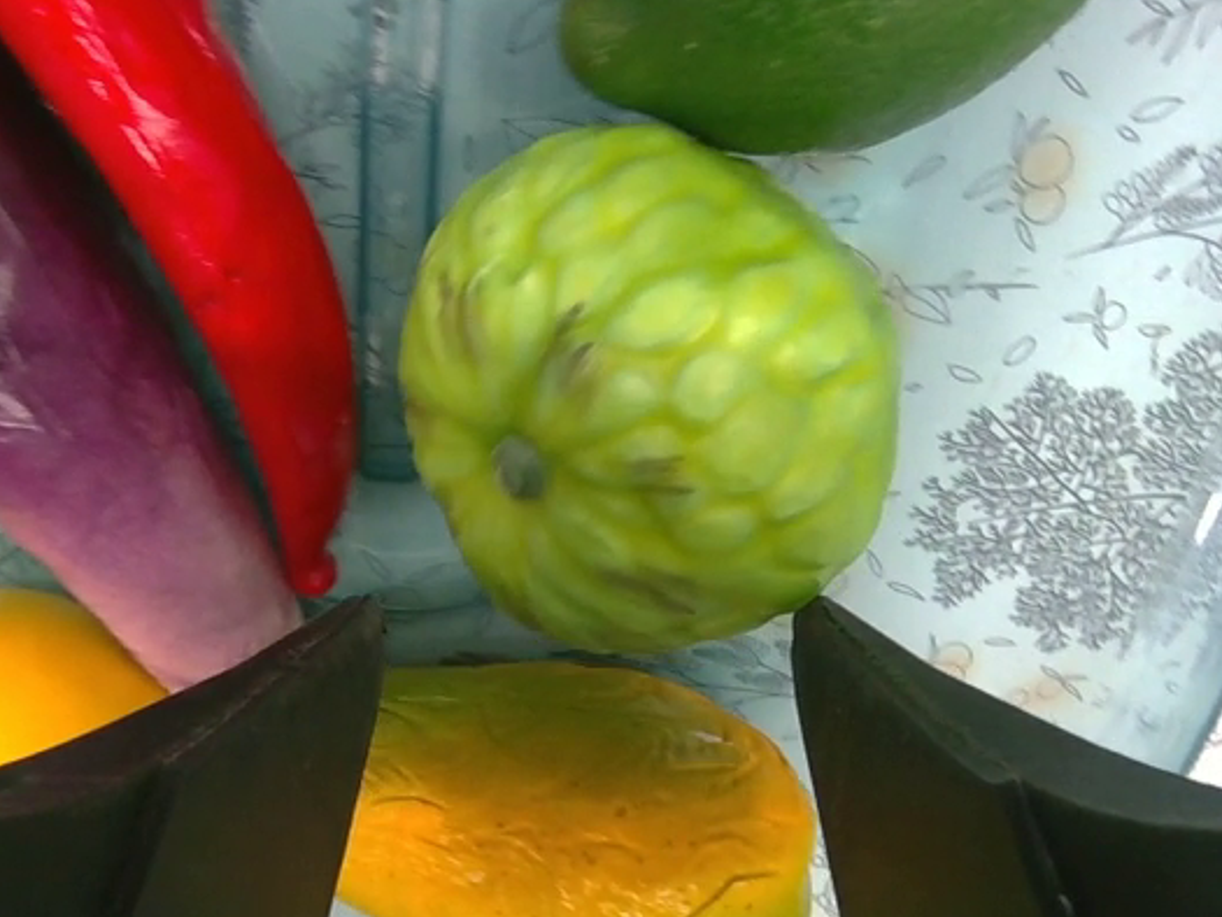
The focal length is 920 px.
<question>What's the actual width across the bumpy lime @ (x=652, y=387)?</question>
<answer>6.8 centimeters.</answer>
<question>which one closer to camera, the bumpy lime @ (x=652, y=387) or the mango?</question>
<answer>The bumpy lime.</answer>
<question>How do the chilli and the smooth lime @ (x=827, y=26) compare, which is closer to the camera?</question>
<answer>The smooth lime.</answer>
